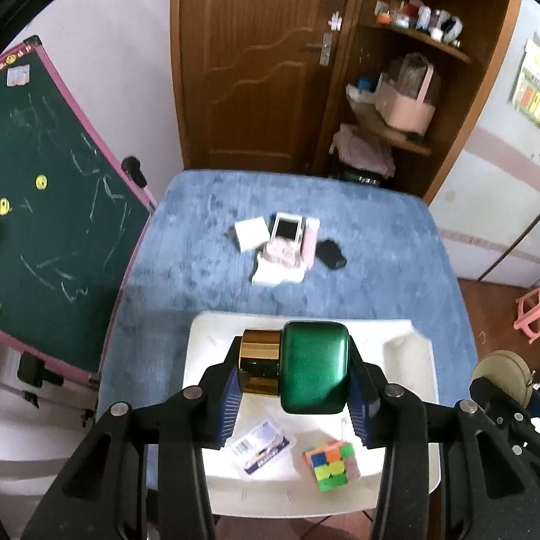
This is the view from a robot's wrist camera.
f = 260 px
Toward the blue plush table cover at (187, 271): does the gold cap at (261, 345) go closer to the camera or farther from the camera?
farther
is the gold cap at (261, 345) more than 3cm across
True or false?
False
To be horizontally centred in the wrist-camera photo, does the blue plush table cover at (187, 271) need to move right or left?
right
